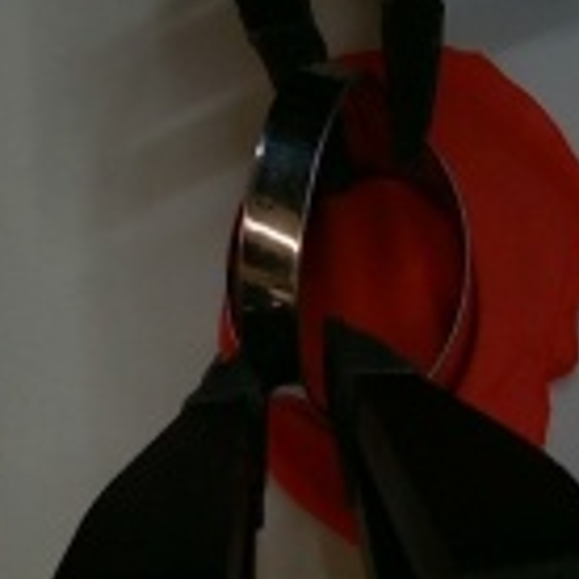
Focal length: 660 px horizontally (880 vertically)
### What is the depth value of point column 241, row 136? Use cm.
Its depth is about 19.2 centimetres.

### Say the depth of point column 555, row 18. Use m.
Maybe 0.170 metres.

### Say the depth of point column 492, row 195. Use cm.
Looks like 15.9 centimetres.

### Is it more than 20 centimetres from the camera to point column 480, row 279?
no

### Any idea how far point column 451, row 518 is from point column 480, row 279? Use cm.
Estimated: 8.0 centimetres.

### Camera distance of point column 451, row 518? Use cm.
It's roughly 8.2 centimetres from the lens.

